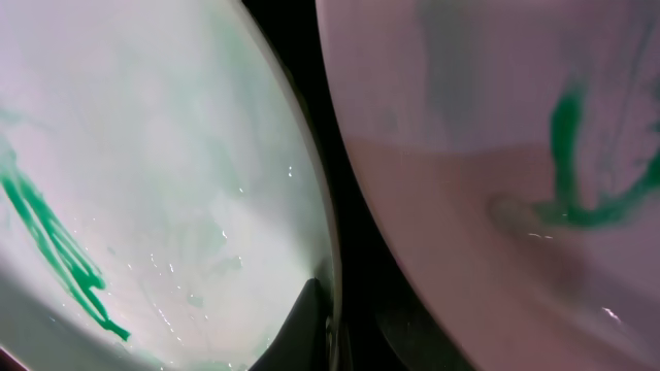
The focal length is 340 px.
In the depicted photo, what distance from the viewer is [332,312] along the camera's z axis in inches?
3.20

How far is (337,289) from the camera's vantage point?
0.088 metres

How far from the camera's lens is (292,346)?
6.0 cm

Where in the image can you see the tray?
(413, 186)

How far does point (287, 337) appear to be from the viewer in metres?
0.063

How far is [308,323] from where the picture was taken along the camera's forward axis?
0.224 ft

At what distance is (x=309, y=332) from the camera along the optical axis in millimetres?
65
